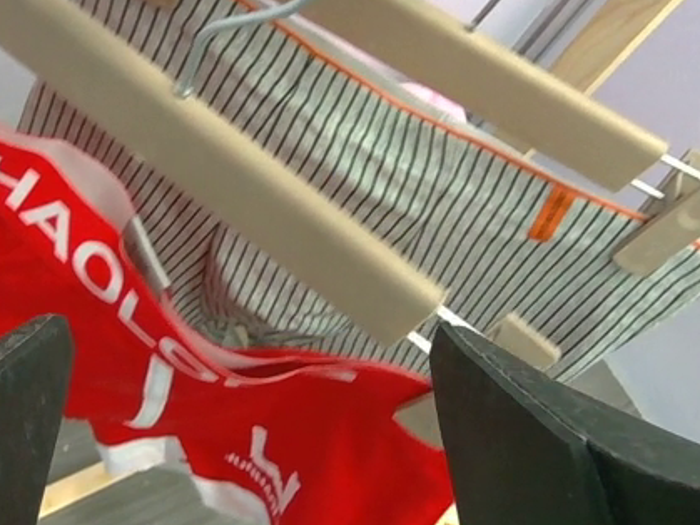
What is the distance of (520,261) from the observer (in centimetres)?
34.9

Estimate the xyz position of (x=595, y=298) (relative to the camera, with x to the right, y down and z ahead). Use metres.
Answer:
(0.113, 0.017, 0.355)

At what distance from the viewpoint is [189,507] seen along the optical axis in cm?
62.0

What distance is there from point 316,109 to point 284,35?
0.035 metres

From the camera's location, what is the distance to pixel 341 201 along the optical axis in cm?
33.3

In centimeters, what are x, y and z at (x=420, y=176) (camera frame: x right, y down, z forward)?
(3.0, -3.9, 33.0)

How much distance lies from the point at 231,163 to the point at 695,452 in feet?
0.477

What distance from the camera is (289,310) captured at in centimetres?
38.1

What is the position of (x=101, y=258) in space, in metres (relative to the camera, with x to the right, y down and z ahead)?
(-0.088, -0.001, 0.245)

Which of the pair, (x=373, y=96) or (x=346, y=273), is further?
(x=373, y=96)

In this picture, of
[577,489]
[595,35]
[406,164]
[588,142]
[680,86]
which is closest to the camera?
[577,489]

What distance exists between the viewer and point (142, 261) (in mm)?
252

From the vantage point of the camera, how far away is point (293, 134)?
0.317m

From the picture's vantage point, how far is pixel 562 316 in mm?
369

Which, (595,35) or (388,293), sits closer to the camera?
(388,293)

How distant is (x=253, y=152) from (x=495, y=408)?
117 millimetres

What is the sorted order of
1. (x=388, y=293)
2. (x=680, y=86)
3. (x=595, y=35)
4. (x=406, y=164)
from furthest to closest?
(x=680, y=86), (x=595, y=35), (x=406, y=164), (x=388, y=293)

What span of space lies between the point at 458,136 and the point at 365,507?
160mm

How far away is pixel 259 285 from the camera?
38.0 cm

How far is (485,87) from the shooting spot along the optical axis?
11.31 inches

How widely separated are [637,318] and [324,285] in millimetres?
205

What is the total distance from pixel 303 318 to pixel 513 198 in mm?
123

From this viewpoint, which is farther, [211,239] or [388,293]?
[211,239]
